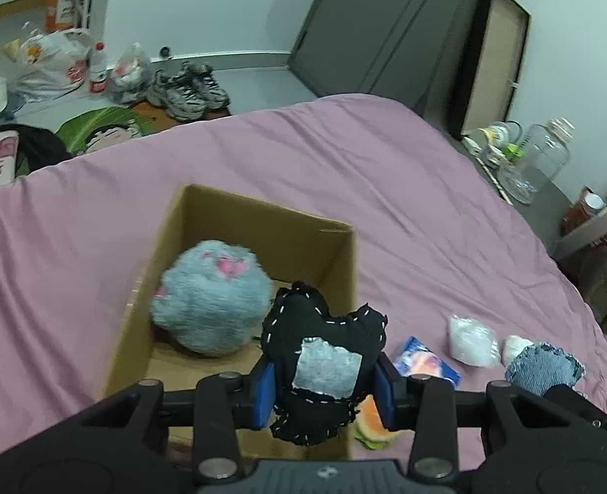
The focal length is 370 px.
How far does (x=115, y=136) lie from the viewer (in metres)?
1.017

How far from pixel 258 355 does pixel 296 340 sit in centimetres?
20.0

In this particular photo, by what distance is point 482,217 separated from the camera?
1.877 feet

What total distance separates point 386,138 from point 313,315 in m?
0.540

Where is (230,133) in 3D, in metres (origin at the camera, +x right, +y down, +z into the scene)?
(-0.101, -0.156, 0.486)

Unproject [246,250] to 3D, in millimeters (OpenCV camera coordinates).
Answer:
(-49, 3, 317)

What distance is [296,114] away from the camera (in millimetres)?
561

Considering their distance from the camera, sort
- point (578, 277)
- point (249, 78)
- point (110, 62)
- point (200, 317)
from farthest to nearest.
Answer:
point (249, 78)
point (110, 62)
point (578, 277)
point (200, 317)

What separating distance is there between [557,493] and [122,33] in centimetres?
145.4

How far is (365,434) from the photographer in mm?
271

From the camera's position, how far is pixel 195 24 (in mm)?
1198

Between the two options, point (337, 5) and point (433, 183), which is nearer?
point (433, 183)

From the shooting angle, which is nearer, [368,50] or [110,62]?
[110,62]

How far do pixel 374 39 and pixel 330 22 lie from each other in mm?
264

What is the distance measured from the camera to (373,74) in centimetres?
134.1

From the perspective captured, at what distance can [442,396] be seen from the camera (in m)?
0.084

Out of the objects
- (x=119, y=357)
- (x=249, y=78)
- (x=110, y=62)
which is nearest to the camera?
(x=119, y=357)

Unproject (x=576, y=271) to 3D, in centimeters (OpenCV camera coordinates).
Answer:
(84.8, 6.2, 91.6)

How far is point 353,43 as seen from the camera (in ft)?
4.457

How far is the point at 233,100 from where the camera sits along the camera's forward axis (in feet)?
4.421

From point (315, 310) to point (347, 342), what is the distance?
16 millimetres

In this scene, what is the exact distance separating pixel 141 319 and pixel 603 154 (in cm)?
118.6

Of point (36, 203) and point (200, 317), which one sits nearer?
point (200, 317)
